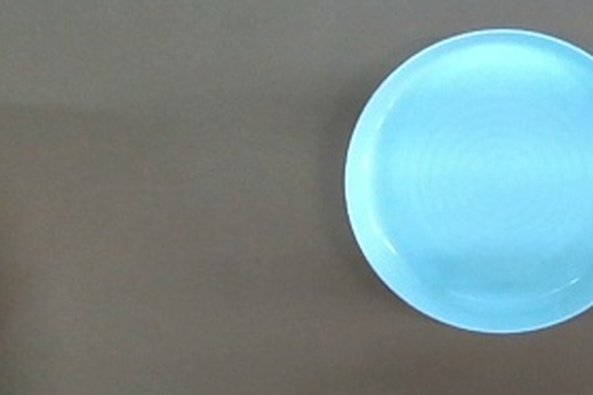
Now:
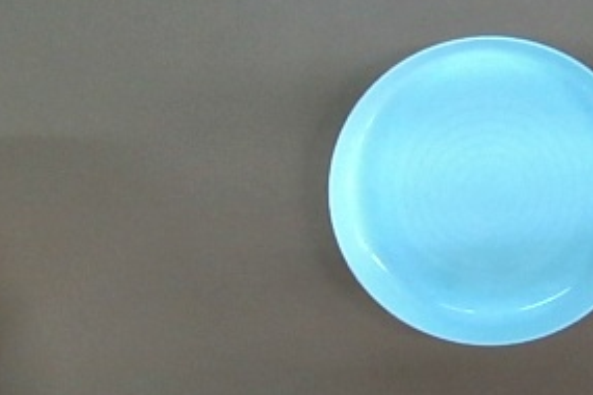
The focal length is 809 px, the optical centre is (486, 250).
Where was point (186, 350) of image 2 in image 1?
[195, 324]
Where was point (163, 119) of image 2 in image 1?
[186, 95]
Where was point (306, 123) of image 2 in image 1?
[326, 106]
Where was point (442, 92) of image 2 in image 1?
[460, 82]
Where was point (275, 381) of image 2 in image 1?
[281, 359]
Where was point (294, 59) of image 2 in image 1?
[318, 42]
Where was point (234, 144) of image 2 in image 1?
[254, 123]
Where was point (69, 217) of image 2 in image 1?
[88, 187]
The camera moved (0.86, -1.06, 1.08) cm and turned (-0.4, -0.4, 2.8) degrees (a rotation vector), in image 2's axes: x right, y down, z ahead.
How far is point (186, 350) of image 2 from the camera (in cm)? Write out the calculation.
Match in image 1: (195, 324)
Lens distortion: small
With the camera's turn undone = (195, 324) rotated by (0.4, 0.4, -2.8) degrees = (205, 332)
Parallax in x = 205 - 186 = 19 px
Pixels from centre = 205 - 486 = -281 px
Depth = (focal length × move right - pixels from centre × move ahead) / parallax = (809 × 0.86 - (-281) × 1.08) / 19 = (695.74 - (-303.48)) / 19 = 999.22 / 19 = 52.6 cm
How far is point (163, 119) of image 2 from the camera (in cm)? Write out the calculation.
Match in image 1: (186, 95)
Lens distortion: small
With the camera's turn undone = (186, 95) rotated by (0.4, 0.4, -2.8) degrees = (185, 104)
Parallax in x = 185 - 163 = 22 px
Pixels from centre = 185 - 486 = -301 px
Depth = (focal length × move right - pixels from centre × move ahead) / parallax = (809 × 0.86 - (-301) × 1.08) / 22 = (695.74 - (-325.08)) / 22 = 1020.82 / 22 = 46.4 cm
